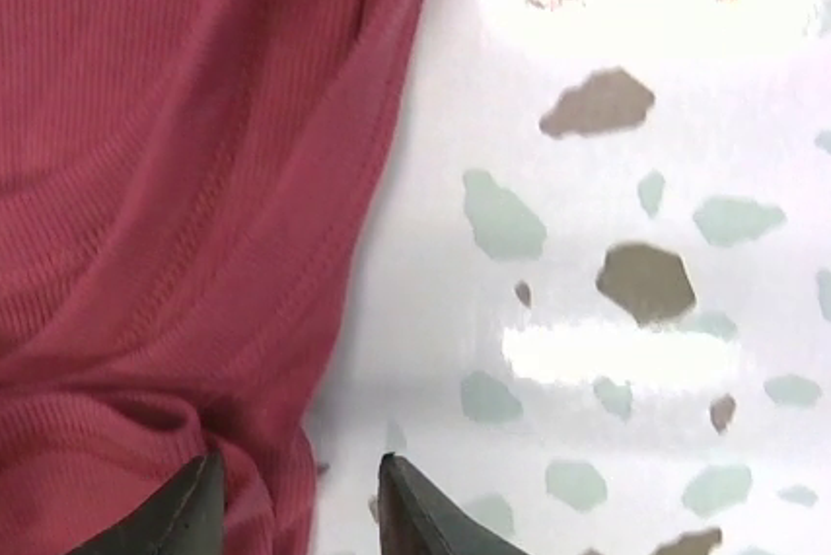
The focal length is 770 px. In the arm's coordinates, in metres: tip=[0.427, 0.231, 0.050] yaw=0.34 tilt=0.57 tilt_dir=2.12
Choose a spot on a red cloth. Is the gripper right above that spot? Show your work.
Red cloth: pixel (24, 170)
Going straight down, the gripper lands at: (318, 413)
Error right in the picture ≈ -0.064 m
Error up in the picture ≈ 0.056 m
Picture right, in the arm's axes = (cos(yaw), sin(yaw)) = (cos(0.34), sin(0.34)) = (0.943, 0.333)
Picture up, in the arm's axes = (-sin(yaw), cos(yaw)) = (-0.333, 0.943)
Move = error right · picture right + error up · picture up = -0.064 · (0.943, 0.333) + 0.056 · (-0.333, 0.943) = (-0.079, 0.031) m
Goal = tip + move = (0.427, 0.231) + (-0.079, 0.031) = (0.348, 0.262) m
Distance to move = √((-0.079)² + 0.031²) = 0.085 m
Lined up (within 0.02 m)? 0.085 ≥ 0.02, so no
